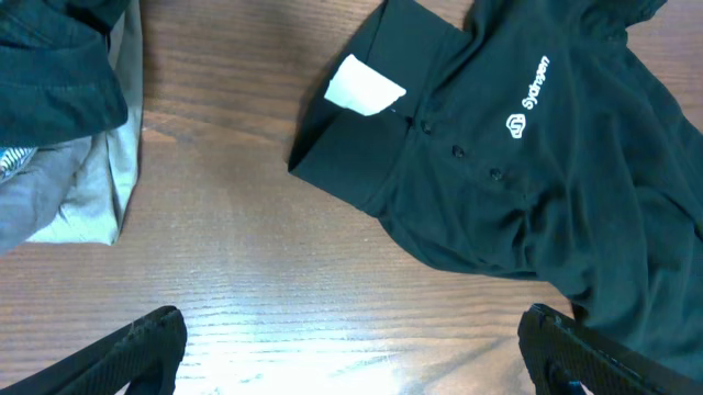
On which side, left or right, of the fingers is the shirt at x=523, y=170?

right

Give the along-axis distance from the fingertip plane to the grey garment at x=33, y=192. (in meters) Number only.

0.109

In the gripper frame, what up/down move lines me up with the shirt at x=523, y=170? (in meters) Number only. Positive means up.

-0.056

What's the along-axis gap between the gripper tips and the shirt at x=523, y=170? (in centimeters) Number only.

25.2

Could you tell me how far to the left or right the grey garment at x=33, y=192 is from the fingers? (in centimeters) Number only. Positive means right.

-18.0

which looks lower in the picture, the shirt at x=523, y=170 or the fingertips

the fingertips

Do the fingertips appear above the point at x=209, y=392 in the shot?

yes

